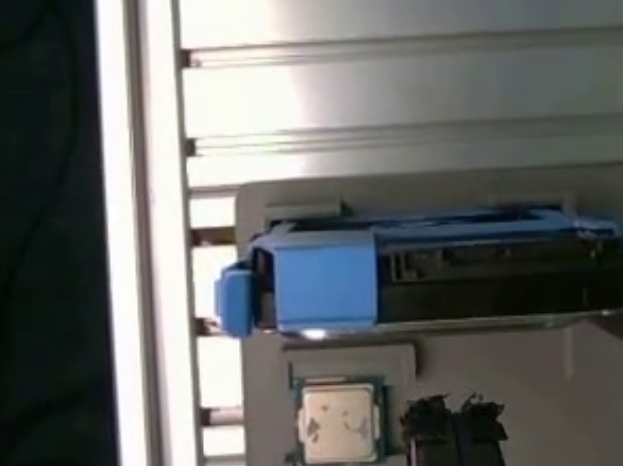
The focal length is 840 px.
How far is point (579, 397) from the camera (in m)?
0.366
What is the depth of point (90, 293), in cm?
115.2
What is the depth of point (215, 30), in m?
0.371
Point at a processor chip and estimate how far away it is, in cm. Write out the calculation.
Location: (340, 414)
Opposite edges: (297, 424), (380, 421)
Span in pixels = √((380 − 297)² + (424 − 421)²) = 83 px
Physical span ≈ 3.4 cm
Distance from the camera = focal length × physical span / span in pixels = 840 × 3.4 / 83 = 34.4 cm
